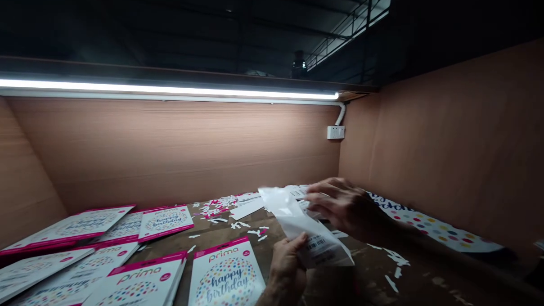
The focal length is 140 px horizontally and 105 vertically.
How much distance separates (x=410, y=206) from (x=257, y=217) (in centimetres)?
56.5

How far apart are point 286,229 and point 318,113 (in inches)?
26.74

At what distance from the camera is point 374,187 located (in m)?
0.626

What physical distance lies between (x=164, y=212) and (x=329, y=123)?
0.910m

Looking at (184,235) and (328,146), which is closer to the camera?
(184,235)

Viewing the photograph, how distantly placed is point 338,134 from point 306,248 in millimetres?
684

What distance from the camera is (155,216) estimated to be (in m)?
0.523

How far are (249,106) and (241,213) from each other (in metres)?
0.575

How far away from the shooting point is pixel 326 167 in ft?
2.776

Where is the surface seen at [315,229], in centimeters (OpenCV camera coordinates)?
(8.9, 20.7, 28.0)

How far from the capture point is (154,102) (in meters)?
0.511

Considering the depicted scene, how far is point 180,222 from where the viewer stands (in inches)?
19.36

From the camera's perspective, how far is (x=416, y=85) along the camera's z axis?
449 mm

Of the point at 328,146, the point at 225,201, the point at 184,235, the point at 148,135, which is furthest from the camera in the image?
the point at 328,146

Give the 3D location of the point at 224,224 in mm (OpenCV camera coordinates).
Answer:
(-160, 324, 480)

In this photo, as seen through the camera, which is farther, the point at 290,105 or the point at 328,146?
the point at 328,146

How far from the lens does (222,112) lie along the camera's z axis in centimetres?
59.6

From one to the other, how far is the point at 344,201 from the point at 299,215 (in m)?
0.181

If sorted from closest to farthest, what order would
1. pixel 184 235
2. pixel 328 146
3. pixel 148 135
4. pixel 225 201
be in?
pixel 184 235 < pixel 148 135 < pixel 225 201 < pixel 328 146

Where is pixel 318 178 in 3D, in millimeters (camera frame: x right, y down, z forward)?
(291, 208, 862)

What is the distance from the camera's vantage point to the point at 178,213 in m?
0.549

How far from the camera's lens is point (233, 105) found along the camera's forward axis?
593 mm

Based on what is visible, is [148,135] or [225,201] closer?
[148,135]
